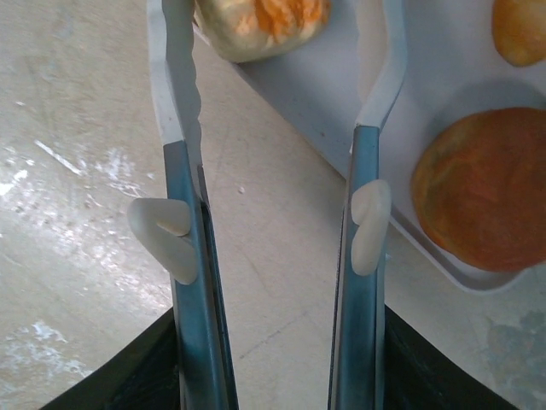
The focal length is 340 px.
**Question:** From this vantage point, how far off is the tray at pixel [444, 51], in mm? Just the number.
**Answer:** 191

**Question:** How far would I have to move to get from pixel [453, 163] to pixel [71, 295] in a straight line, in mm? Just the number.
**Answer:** 218

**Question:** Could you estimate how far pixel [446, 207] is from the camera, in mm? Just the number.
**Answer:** 174

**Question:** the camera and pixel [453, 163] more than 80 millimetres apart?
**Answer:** Yep

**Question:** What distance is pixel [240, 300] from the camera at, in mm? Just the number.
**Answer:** 200

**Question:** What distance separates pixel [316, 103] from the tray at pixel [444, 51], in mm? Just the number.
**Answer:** 81

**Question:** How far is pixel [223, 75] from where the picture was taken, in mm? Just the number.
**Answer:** 177

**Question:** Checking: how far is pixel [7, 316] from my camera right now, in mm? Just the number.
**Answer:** 181

